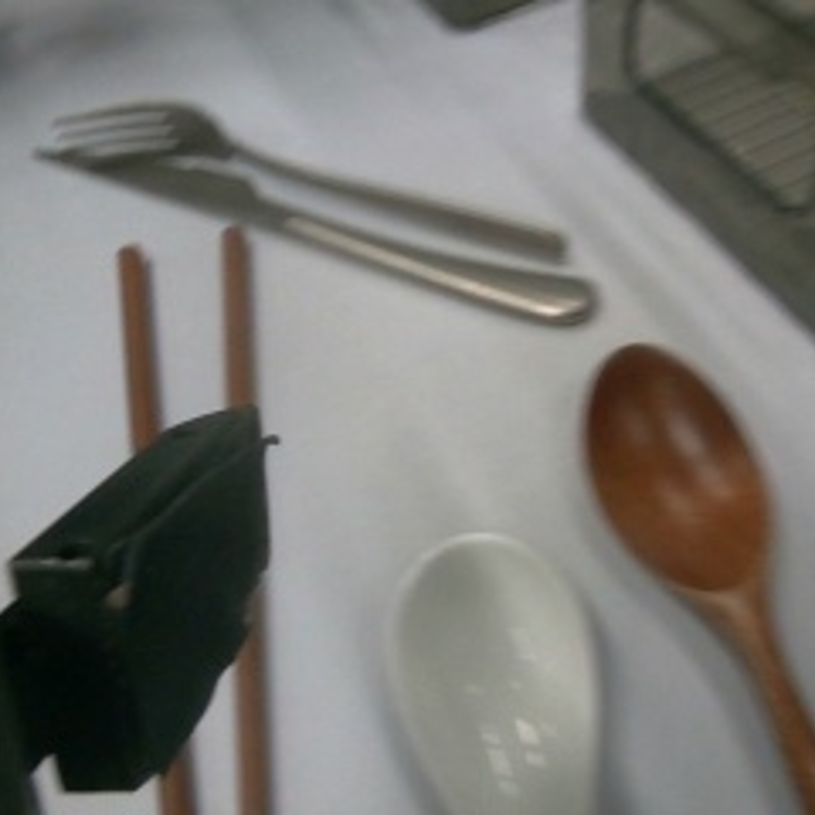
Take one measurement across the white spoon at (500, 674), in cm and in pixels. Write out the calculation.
Real size: about 4.4 cm
Opposite edges: (388, 674), (599, 674)
Apparent size = 599 - 388 = 211 px
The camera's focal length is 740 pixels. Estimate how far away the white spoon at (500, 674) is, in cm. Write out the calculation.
Depth = focal length * real size / apparent size = 740 * 4.4 / 211 = 15.4 cm
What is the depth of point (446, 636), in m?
0.16
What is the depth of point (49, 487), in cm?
20.4
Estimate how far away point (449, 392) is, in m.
0.21
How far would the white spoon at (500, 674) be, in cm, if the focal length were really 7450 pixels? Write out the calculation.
Depth = focal length * real size / apparent size = 7450 * 4.4 / 211 = 155.4 cm
